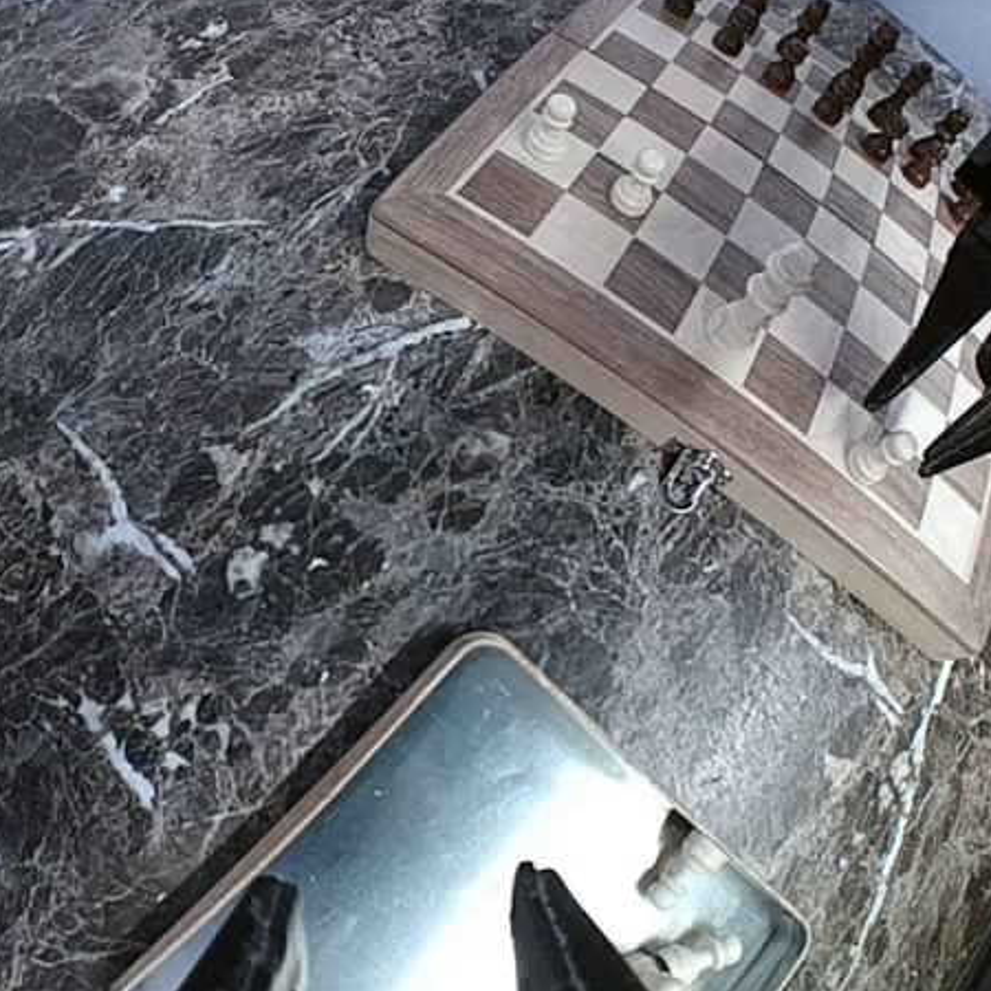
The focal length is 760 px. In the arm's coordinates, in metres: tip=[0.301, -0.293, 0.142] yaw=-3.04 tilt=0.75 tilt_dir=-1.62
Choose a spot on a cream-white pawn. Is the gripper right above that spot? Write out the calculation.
Cream-white pawn: pixel (734, 327)
Going straight down, the gripper lands at: (347, 821)
Error right in the picture ≈ 0.128 m
Error up in the picture ≈ 0.155 m
Picture right, in the arm's axes = (cos(yaw), sin(yaw)) = (cos(-3.04), sin(-3.04)) = (-0.995, -0.101)
Picture up, in the arm's axes = (-sin(yaw), cos(yaw)) = (0.101, -0.995)
Move = error right · picture right + error up · picture up = 0.128 · (-0.995, -0.101) + 0.155 · (0.101, -0.995) = (-0.112, -0.167) m
Goal = tip + move = (0.301, -0.293) + (-0.112, -0.167) = (0.189, -0.460) m
Length of the move = √((-0.112)² + (-0.167)²) = 0.201 m
Lined up (within 0.02 m)? 0.201 ≥ 0.02, so no
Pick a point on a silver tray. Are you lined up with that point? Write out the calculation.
Silver tray: pixel (485, 776)
Going straight down, the gripper lands at: (347, 821)
Error right in the picture ≈ 0.042 m
Error up in the picture ≈ 0.013 m
Picture right, in the arm's axes = (cos(yaw), sin(yaw)) = (cos(-3.04), sin(-3.04)) = (-0.995, -0.101)
Picture up, in the arm's axes = (-sin(yaw), cos(yaw)) = (0.101, -0.995)
Move = error right · picture right + error up · picture up = 0.042 · (-0.995, -0.101) + 0.013 · (0.101, -0.995) = (-0.040, -0.017) m
Goal = tip + move = (0.301, -0.293) + (-0.040, -0.017) = (0.261, -0.310) m
Length of the move = √((-0.040)² + (-0.017)²) = 0.043 m
Lined up (within 0.02 m)? 0.043 ≥ 0.02, so no
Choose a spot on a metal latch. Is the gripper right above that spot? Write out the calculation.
Metal latch: pixel (690, 470)
Going straight down, the gripper lands at: (347, 821)
Error right in the picture ≈ 0.119 m
Error up in the picture ≈ 0.114 m
Picture right, in the arm's axes = (cos(yaw), sin(yaw)) = (cos(-3.04), sin(-3.04)) = (-0.995, -0.101)
Picture up, in the arm's axes = (-sin(yaw), cos(yaw)) = (0.101, -0.995)
Move = error right · picture right + error up · picture up = 0.119 · (-0.995, -0.101) + 0.114 · (0.101, -0.995) = (-0.107, -0.125) m
Goal = tip + move = (0.301, -0.293) + (-0.107, -0.125) = (0.194, -0.418) m
Length of the move = √((-0.107)² + (-0.125)²) = 0.165 m
Lined up (within 0.02 m)? 0.165 ≥ 0.02, so no
